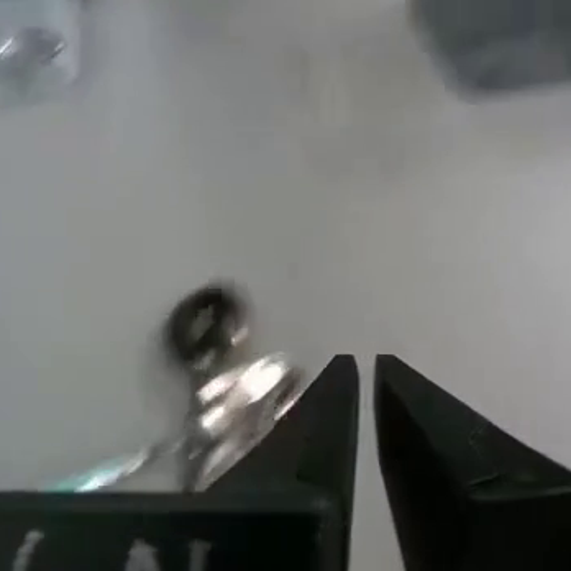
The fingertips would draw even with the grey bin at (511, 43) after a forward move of 27.2 cm.
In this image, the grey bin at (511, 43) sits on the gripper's right.
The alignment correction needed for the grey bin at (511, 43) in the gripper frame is 10.8 cm right and 8.4 cm up.
